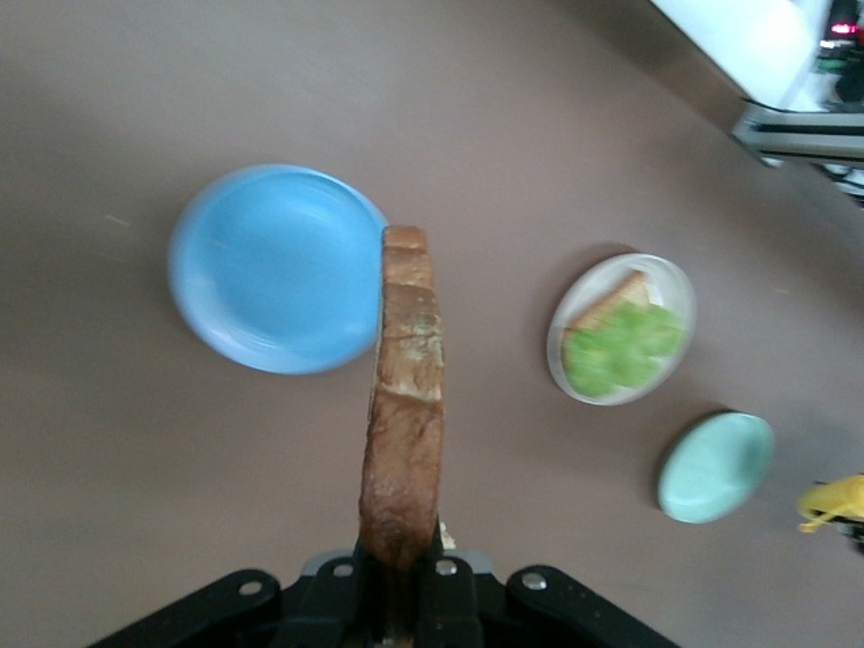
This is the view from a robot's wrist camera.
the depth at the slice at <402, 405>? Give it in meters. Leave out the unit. 0.131
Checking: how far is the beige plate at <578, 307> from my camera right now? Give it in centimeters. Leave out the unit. 62.9
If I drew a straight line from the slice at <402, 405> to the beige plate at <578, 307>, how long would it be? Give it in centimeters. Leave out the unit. 53.1
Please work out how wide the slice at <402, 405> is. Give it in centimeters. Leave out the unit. 1.8
